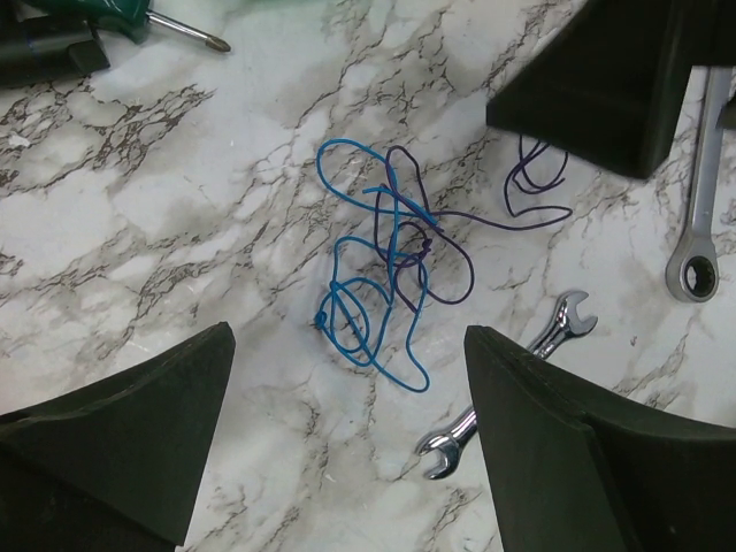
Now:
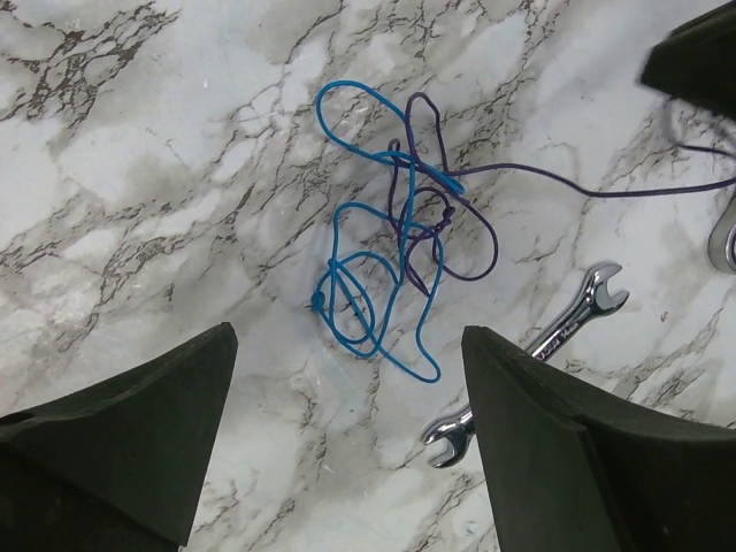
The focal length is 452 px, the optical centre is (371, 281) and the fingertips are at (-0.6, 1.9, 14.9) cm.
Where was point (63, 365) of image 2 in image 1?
[101, 371]
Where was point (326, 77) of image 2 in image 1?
[327, 138]
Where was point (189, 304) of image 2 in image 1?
[210, 320]
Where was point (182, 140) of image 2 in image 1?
[211, 186]
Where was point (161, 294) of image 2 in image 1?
[187, 311]
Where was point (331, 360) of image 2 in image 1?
[333, 374]
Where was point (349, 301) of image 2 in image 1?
[348, 321]
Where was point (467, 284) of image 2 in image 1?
[450, 307]
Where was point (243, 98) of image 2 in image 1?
[261, 154]
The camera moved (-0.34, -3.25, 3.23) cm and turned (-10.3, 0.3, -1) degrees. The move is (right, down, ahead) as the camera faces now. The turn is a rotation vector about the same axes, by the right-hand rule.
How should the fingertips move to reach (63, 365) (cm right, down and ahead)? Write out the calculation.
Match in image 1: (101, 371)
Lens distortion: small
With the camera's turn undone = (101, 371) rotated by (10.3, -0.3, 1) degrees = (102, 284)
Disparity in y = 284 − 365 = -81 px
Pixels from centre = 284 − 281 = 3 px
Depth = (focal length × move down − pixels from centre × move ahead) / disparity = (452 × (-3.25) − 3 × 3.23) / (-81) = (-1469 − 9.69) / (-81) = -1478.69 / (-81) = 18.3 cm
Right of the camera = (x − centre x) × depth / focal length = (63 − 371) × 18.3 / 452 = -12.5 cm
Down from the camera = (y − centre y) × depth / focal length = (365 − 281) × 18.3 / 452 = 3.4 cm
From the fingertips = (right, down, depth) − fingertips = (-12.5, 3.4, 18.3) − (-0.6, 1.9, 14.9) = (-11.9, 1.5, 3.4) cm
Between the fingers? no
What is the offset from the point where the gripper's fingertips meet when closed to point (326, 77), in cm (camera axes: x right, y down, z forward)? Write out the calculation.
Match in image 1: (327, 138)
Lens distortion: small
With the camera's turn undone = (327, 138) rotated by (10.3, -0.3, 1) degrees = (324, 41)
Disparity in y = 41 − 77 = -36 px
Pixels from centre = 41 − 281 = -240 px
Depth = (focal length × move down − pixels from centre × move ahead) / disparity = (452 × (-3.25) − (-240) × 3.23) / (-36) = (-1469 − (-775.2)) / (-36) = -693.8 / (-36) = 19.3 cm
Right of the camera = (x − centre x) × depth / focal length = (326 − 371) × 19.3 / 452 = -1.9 cm
Down from the camera = (y − centre y) × depth / focal length = (77 − 281) × 19.3 / 452 = -8.7 cm
From the fingertips = (right, down, depth) − fingertips = (-1.9, -8.7, 19.3) − (-0.6, 1.9, 14.9) = (-1.3, -10.6, 4.4) cm
Between the fingers? no
